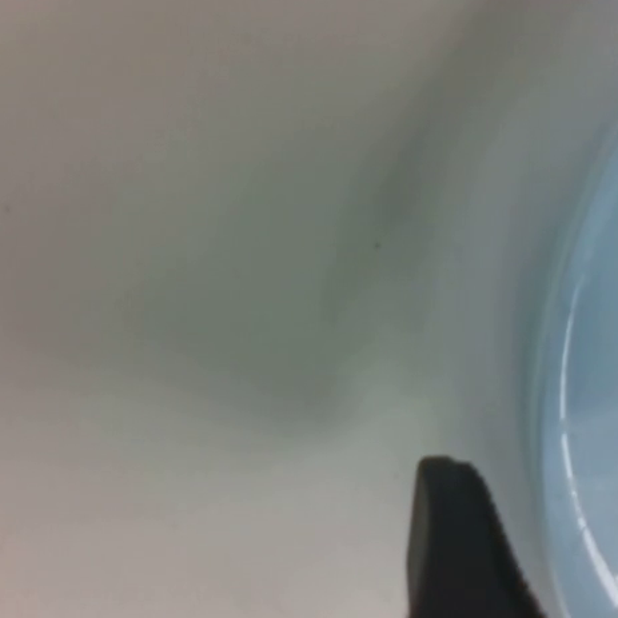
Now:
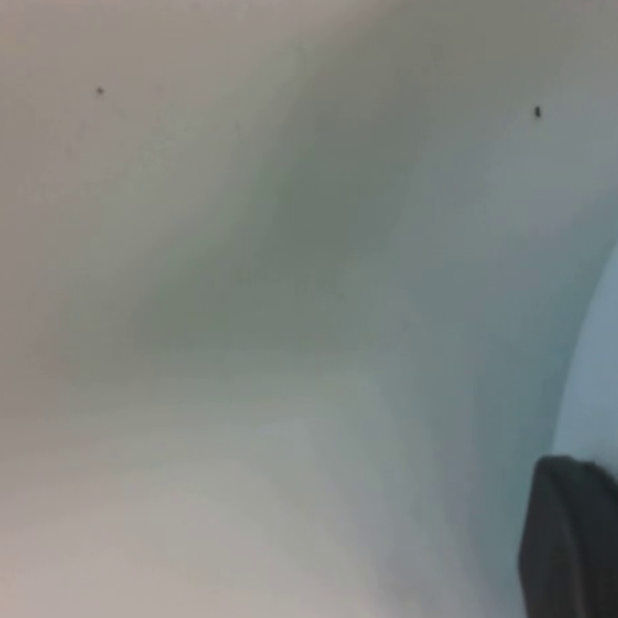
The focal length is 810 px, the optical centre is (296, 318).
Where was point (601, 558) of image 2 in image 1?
on the gripper
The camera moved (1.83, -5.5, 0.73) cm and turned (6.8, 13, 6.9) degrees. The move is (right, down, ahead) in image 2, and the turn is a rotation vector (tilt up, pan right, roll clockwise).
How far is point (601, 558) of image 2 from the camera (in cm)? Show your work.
In image 1: it moves with the camera, so can't triangulate
Depth by eye ≈ 8.7 cm
